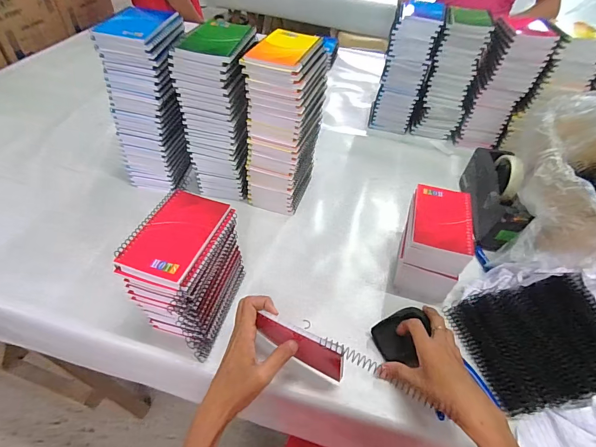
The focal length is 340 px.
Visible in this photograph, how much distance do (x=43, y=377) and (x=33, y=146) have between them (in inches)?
25.67

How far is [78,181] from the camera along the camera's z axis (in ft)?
2.207

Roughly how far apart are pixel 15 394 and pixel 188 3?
4.535 feet

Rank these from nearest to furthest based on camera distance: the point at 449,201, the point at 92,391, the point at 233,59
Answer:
the point at 233,59
the point at 449,201
the point at 92,391

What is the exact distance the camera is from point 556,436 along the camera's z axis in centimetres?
41.2

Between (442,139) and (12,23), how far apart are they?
1262 mm

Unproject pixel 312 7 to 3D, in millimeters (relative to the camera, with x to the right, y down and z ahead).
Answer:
(78, -1150, 1815)

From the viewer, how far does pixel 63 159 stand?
0.714 metres

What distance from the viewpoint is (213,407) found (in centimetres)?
35.8

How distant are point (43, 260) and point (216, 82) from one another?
1.309 ft

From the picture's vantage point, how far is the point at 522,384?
43.7cm

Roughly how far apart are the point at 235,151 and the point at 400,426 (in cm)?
47.2

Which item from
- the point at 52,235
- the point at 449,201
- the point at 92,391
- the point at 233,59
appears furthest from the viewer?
the point at 92,391

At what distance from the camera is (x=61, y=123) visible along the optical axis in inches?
31.06

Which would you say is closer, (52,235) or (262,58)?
(262,58)

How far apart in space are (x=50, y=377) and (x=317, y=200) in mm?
905

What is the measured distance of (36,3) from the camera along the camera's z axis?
1.047 metres

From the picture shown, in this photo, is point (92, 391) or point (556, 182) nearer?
point (556, 182)

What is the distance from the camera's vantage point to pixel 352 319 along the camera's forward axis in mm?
516

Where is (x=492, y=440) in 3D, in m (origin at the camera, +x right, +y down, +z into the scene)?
(0.188, 0.210, 0.331)

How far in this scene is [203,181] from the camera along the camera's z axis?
64.1 centimetres

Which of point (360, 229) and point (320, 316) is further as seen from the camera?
point (360, 229)

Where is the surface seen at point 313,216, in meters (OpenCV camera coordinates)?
(0.029, -0.014, 0.655)
